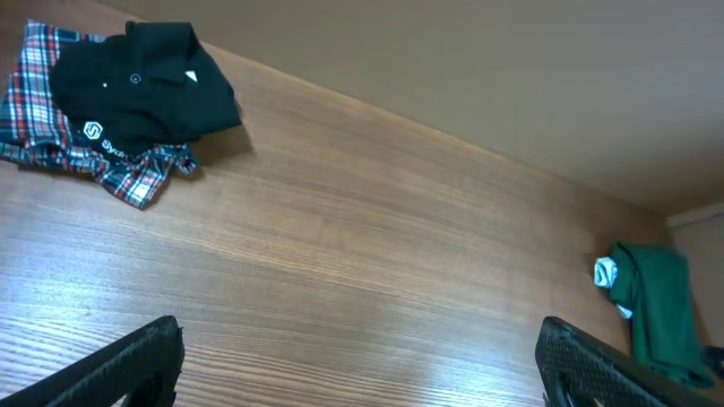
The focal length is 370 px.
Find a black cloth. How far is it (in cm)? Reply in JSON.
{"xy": [141, 89], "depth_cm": 47.8}
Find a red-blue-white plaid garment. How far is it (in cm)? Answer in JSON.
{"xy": [36, 135], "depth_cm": 43.9}
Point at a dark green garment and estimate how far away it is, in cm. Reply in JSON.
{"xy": [649, 288], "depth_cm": 74.6}
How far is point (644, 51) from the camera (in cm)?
58.4
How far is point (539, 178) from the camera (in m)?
0.859
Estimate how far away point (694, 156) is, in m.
0.782
